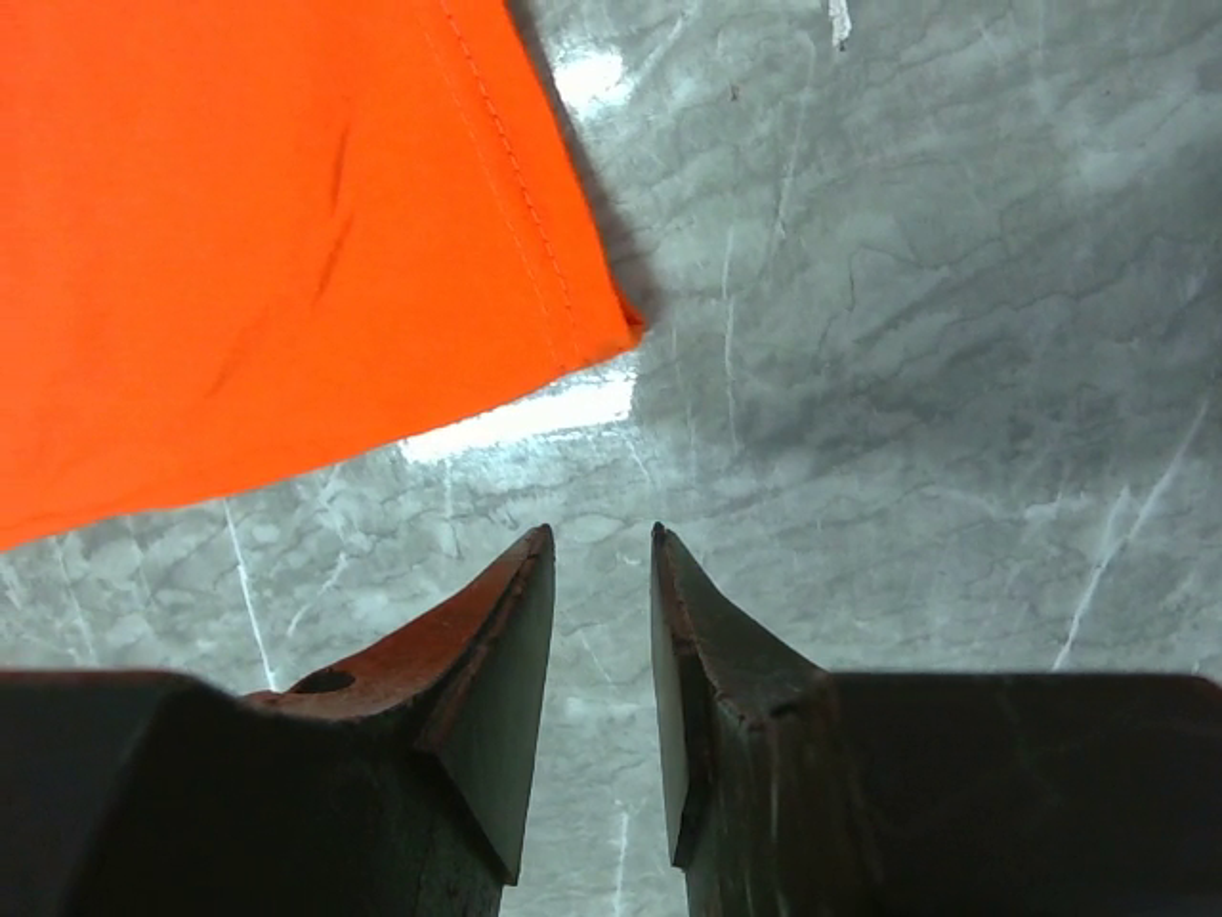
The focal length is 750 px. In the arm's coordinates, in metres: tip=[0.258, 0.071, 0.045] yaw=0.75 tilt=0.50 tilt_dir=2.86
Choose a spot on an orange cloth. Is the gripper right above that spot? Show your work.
Orange cloth: at (298, 239)
Going straight down, the gripper lands at: (645, 468)
Offset right in the image ≈ -0.083 m
Offset up in the image ≈ 0.052 m
Image right, in the arm's axes = (cos(yaw), sin(yaw)) = (cos(0.75), sin(0.75)) = (0.732, 0.682)
Image up, in the arm's axes = (-sin(yaw), cos(yaw)) = (-0.682, 0.732)
Move = offset right × image right + offset up × image up = -0.083 × (0.732, 0.682) + 0.052 × (-0.682, 0.732) = (-0.096, -0.019) m
New position = tip + move = (0.258, 0.071) + (-0.096, -0.019) = (0.162, 0.052) m
Distance to move = √((-0.096)² + (-0.019)²) = 0.098 m
Lined up (within 0.02 m)? 0.098 ≥ 0.02, so no
